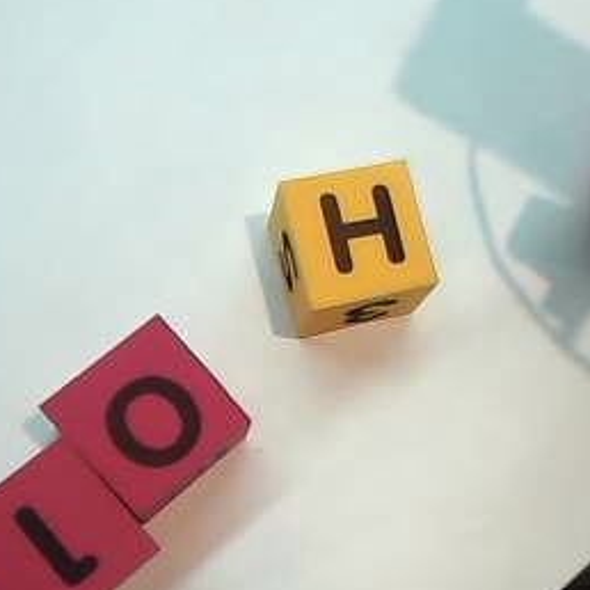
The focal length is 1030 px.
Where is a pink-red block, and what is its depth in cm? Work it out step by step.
Pixel: (147, 417)
Endpoints: (98, 361), (198, 475)
Apparent span = √((198 - 98)² + (475 - 361)²) = 152 px
Physical span ≈ 5.2 cm
Depth = focal length × physical span / apparent span = 1030 × 5.2 / 152 = 35.2 cm
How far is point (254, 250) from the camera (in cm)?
43.0
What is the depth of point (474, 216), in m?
0.45
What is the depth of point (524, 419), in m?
0.44
